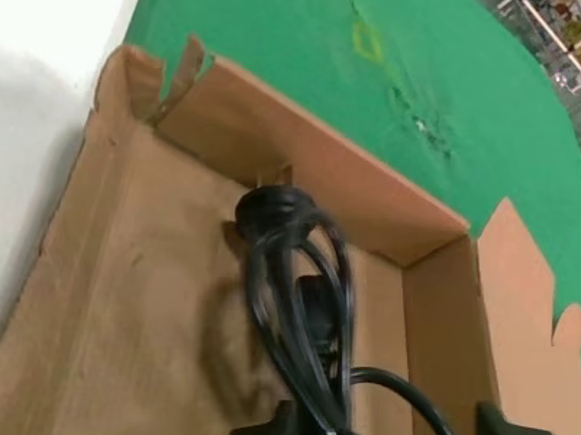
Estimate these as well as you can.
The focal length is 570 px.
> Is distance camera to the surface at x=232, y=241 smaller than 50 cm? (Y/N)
Y
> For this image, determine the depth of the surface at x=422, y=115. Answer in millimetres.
roughly 467 mm
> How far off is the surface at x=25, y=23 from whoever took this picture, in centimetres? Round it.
roughly 26 cm
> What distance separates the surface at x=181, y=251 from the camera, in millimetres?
roughly 248 mm
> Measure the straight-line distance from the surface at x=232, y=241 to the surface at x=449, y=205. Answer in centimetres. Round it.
roughly 22 cm
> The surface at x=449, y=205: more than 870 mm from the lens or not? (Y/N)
N
